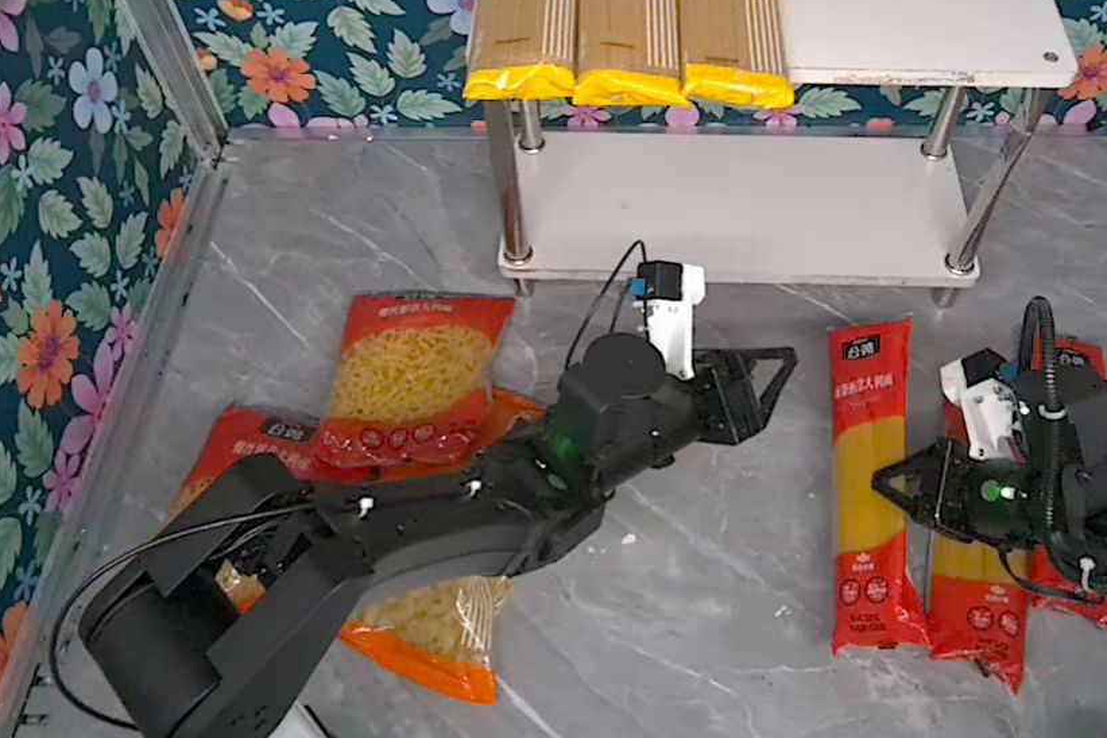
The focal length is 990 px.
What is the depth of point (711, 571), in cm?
89.5
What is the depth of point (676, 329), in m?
0.765
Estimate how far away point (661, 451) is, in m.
0.734
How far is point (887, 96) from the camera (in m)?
1.227
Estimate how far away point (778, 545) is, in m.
0.913
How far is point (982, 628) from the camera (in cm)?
83.0
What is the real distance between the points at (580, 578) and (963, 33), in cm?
58.3
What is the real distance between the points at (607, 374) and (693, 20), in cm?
30.7
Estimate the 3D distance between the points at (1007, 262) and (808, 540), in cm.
41.6
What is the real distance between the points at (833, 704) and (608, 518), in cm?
25.0
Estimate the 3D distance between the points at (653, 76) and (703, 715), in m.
0.526
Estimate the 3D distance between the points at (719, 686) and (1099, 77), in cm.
84.2
